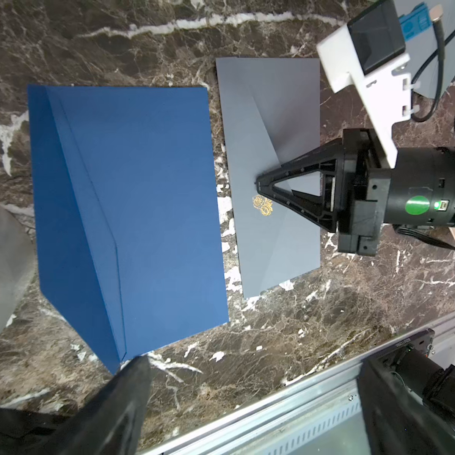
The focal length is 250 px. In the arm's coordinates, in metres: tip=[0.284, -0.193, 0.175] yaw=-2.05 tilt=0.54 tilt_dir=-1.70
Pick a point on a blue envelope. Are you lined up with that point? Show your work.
Blue envelope: at (129, 242)
Where the gripper would land: (166, 239)
Gap right in the image: about -0.029 m
Gap up in the image: about 0.002 m
Image right, in the arm's axes = (cos(yaw), sin(yaw)) = (cos(-2.05), sin(-2.05)) = (-0.461, -0.887)
Image up, in the arm's axes = (-sin(yaw), cos(yaw)) = (0.887, -0.461)
Move = gap right * image right + gap up * image up = -0.029 * (-0.461, -0.887) + 0.002 * (0.887, -0.461) = (0.015, 0.025) m
Target = tip + move = (0.284, -0.193) + (0.015, 0.025) = (0.299, -0.168) m
Distance to move = sqrt(0.015^2 + 0.025^2) = 0.029 m
Lined up (within 0.02 m)? 0.029 >= 0.02, so no
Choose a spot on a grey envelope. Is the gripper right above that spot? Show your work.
Grey envelope: at (268, 89)
Where the gripper would land: (166, 239)
Gap right in the image: about 0.102 m
Gap up in the image: about 0.123 m
Image right, in the arm's axes = (cos(yaw), sin(yaw)) = (cos(-2.05), sin(-2.05)) = (-0.461, -0.887)
Image up, in the arm's axes = (-sin(yaw), cos(yaw)) = (0.887, -0.461)
Move = gap right * image right + gap up * image up = 0.102 * (-0.461, -0.887) + 0.123 * (0.887, -0.461) = (0.062, -0.147) m
Target = tip + move = (0.284, -0.193) + (0.062, -0.147) = (0.346, -0.340) m
Distance to move = sqrt(0.062^2 + (-0.147)^2) = 0.160 m
Lined up (within 0.02 m)? 0.160 >= 0.02, so no
